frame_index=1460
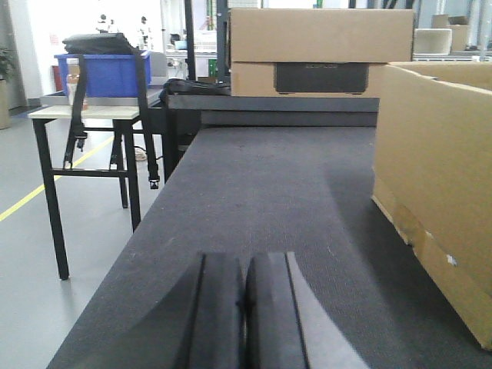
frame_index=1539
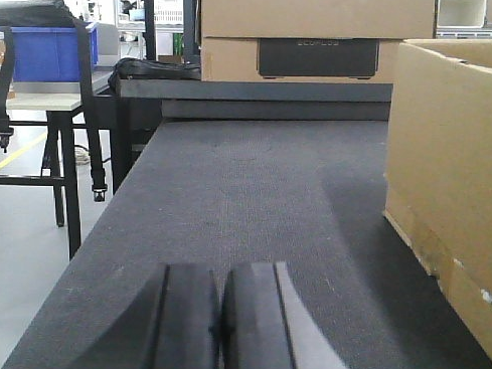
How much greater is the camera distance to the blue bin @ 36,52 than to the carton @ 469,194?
114.0 cm

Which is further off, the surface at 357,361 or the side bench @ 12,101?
the side bench @ 12,101

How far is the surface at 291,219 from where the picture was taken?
58.5 cm

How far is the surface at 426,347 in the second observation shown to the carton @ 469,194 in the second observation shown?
11.5 cm

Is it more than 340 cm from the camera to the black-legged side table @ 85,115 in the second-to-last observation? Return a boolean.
false

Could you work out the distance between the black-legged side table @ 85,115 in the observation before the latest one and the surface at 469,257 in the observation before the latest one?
138.2 cm

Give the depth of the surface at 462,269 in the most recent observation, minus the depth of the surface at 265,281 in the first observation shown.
31.0 cm

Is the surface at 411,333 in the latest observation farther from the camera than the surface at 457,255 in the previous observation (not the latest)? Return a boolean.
true

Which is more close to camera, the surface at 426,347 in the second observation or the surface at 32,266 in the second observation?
the surface at 426,347 in the second observation

